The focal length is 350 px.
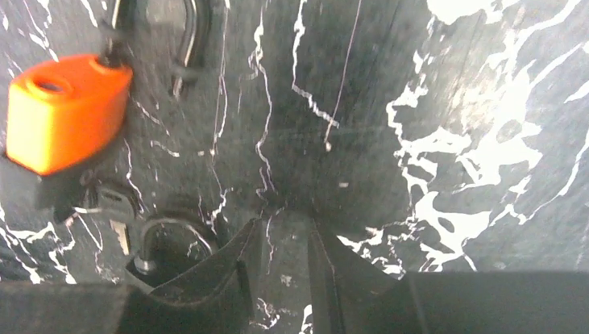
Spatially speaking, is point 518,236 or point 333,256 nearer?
point 333,256

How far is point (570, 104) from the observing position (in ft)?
0.336

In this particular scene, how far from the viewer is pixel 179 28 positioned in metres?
0.117

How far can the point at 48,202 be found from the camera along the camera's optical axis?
114 millimetres

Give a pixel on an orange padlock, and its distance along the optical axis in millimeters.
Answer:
(64,111), 100 millimeters

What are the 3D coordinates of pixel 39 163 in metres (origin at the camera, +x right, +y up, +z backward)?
(-0.078, 0.001, -0.105)

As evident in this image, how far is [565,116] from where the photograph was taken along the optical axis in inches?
4.12

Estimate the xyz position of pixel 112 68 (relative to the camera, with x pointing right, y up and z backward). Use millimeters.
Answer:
(-63, 34, -121)

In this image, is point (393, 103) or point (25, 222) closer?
point (393, 103)

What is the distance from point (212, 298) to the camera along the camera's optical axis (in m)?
0.063

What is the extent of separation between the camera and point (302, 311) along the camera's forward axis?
19.1 centimetres

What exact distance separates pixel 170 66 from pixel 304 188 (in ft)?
0.220

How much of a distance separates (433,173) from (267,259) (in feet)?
0.295

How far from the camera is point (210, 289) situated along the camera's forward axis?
7.3 centimetres

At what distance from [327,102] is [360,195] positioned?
0.041 meters

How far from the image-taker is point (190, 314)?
0.149ft

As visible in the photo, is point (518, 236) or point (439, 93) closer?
point (439, 93)

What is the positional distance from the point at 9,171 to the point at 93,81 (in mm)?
38
